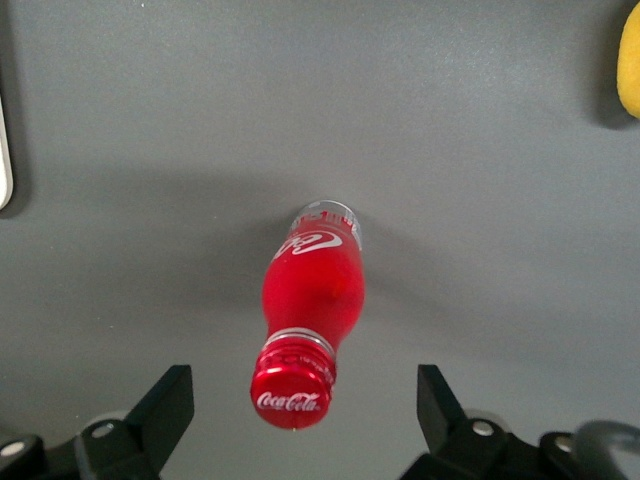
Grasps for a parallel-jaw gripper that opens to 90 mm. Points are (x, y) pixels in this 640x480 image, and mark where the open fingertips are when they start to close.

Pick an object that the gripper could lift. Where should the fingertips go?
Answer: [[239, 317], [368, 337]]

